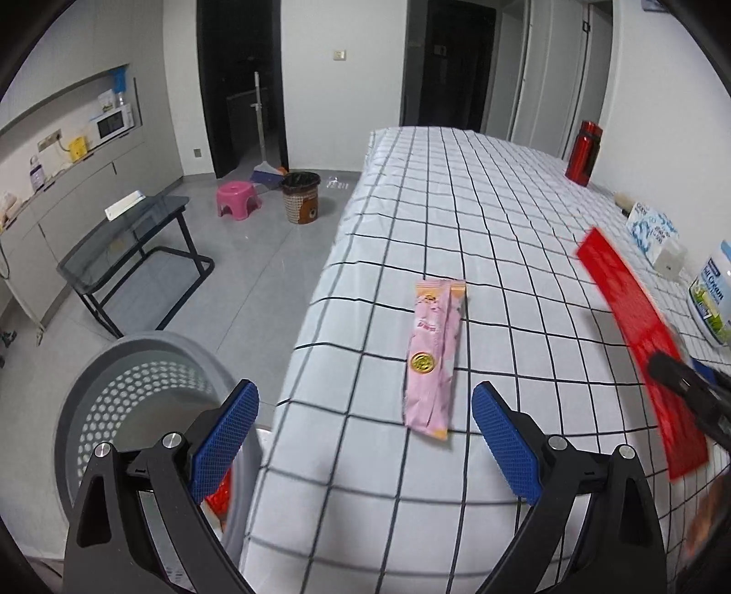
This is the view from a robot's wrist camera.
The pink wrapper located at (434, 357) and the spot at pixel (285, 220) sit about 1723 millimetres from each other.
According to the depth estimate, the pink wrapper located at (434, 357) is 172 millimetres from the camera.
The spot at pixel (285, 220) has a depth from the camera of 1694 millimetres.
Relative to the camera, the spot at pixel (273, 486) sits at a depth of 129 millimetres.
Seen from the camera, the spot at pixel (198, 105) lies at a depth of 1705 millimetres.
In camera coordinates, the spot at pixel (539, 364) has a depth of 188 millimetres.
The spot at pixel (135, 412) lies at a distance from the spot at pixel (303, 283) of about 1101 millimetres.
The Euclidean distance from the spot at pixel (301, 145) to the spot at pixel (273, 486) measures 2396 millimetres.
